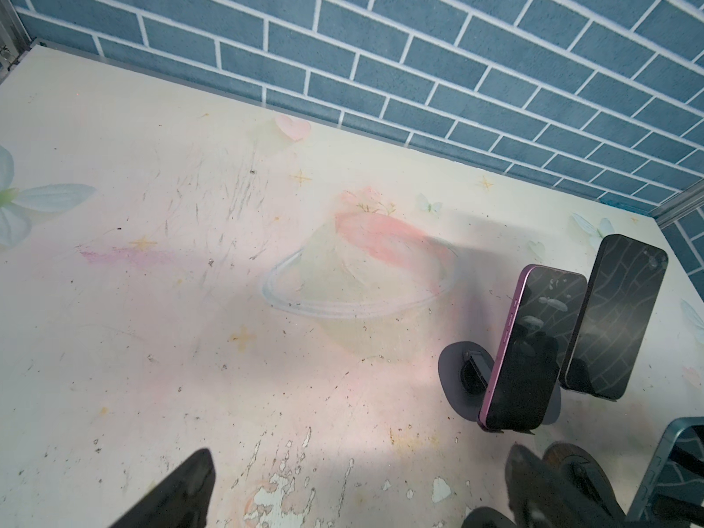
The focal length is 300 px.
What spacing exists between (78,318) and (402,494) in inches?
12.69

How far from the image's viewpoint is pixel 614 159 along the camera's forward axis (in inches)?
23.50

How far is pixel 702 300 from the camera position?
598 millimetres

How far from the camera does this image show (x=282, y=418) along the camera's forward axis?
0.259m

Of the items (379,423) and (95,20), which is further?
(95,20)

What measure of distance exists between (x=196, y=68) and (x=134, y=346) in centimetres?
39.5

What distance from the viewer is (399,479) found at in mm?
258

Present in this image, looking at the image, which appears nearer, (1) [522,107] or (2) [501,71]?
(2) [501,71]

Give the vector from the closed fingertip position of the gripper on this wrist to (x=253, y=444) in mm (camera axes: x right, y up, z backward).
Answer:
(-85, -86, -154)

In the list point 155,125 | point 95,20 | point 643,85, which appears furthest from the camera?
point 643,85

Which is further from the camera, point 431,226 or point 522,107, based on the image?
point 522,107

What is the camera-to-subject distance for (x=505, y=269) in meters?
0.441

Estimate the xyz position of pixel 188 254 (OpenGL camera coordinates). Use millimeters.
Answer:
(-172, 7, -317)

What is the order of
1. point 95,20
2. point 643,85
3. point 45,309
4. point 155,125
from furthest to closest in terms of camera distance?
point 643,85 > point 95,20 > point 155,125 > point 45,309

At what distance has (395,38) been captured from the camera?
43.4 centimetres

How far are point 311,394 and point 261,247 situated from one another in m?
0.163

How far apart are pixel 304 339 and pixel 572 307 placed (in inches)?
10.09

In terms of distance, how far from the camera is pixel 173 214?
337 mm

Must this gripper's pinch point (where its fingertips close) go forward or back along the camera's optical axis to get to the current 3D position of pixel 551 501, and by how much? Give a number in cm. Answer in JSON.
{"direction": "back", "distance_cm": 2.3}

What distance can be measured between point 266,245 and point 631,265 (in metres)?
0.372

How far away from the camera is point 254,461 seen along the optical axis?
23.8 cm

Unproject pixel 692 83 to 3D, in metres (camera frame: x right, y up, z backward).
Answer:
(0.544, 0.267, -0.489)

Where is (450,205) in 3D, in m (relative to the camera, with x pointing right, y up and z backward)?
(0.158, 0.084, -0.479)

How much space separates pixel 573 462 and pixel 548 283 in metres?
0.196

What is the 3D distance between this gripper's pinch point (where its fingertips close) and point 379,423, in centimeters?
21.0

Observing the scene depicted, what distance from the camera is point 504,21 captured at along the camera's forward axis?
0.419 meters

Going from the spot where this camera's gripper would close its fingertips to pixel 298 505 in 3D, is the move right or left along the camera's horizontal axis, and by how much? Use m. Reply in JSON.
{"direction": "left", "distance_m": 0.045}
